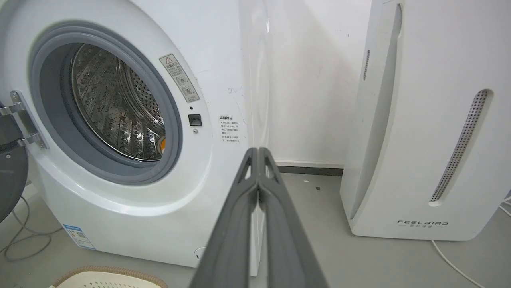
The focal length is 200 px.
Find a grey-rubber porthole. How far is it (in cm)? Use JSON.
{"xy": [112, 165], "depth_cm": 49.2}
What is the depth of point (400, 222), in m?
0.578
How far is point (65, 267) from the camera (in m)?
0.595
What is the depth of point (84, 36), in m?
0.311
